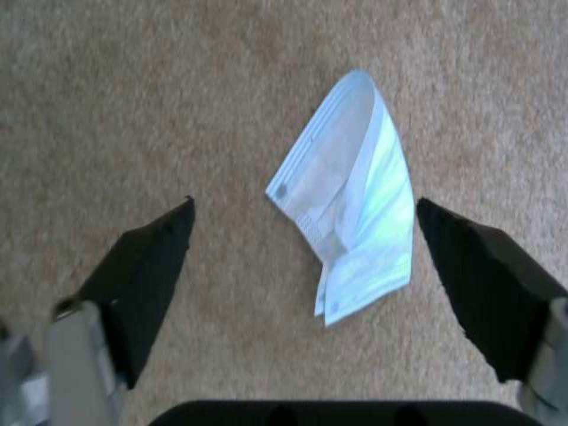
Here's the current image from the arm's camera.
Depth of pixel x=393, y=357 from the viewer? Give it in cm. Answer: Roughly 24.8 cm
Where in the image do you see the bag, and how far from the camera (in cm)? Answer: Not in this picture
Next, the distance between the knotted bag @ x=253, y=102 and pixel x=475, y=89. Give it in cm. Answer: Not in view
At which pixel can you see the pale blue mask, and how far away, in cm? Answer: x=355, y=207, 19.4 cm
